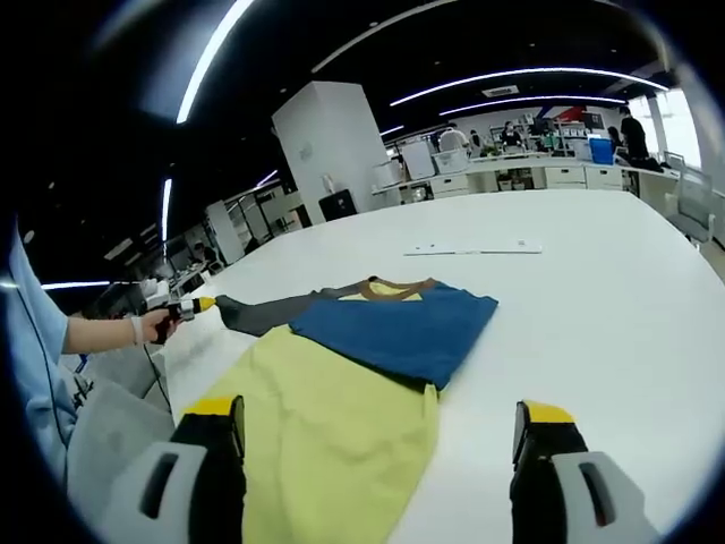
### closer to camera: the surface at (365, 197) or the surface at (386, 265)?
the surface at (386, 265)

### closer to camera: the surface at (301, 481) or the surface at (445, 108)?
the surface at (301, 481)

### closer to camera: the surface at (358, 94) or the surface at (571, 380)?
the surface at (571, 380)

### Is the surface at (459, 466) out past 0.1 meters from the camera? Return a boolean.
true

### what is distance between the surface at (358, 94) and the surface at (301, 481)
3.616 meters

